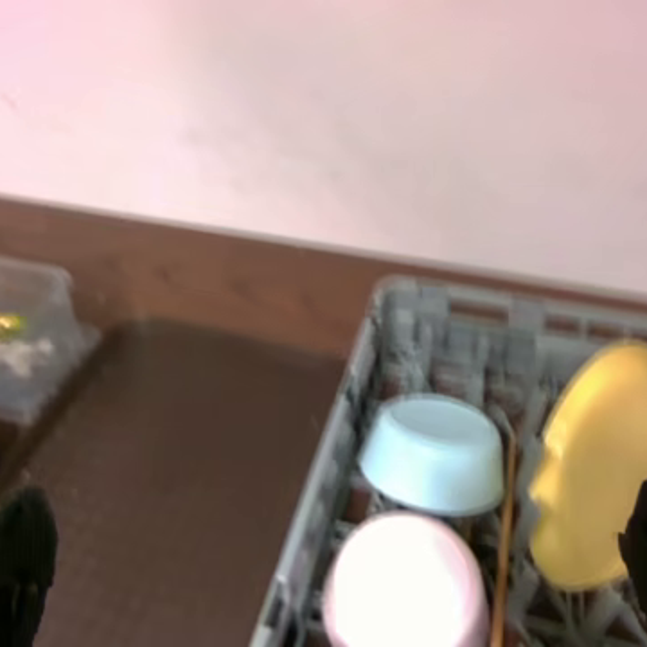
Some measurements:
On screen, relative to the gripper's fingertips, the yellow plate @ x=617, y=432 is higher.
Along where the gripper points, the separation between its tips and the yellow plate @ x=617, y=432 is 30.2 cm.
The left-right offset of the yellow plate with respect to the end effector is 21.9 cm to the right.
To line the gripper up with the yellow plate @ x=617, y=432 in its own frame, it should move 21.9 cm to the right and 19.3 cm down.
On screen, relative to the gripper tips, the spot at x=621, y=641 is lower.
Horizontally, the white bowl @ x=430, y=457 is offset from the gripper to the right.
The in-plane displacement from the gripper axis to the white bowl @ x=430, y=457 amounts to 7.2 cm to the right and 20.1 cm down.
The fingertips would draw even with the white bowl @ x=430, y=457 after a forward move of 28.1 cm.
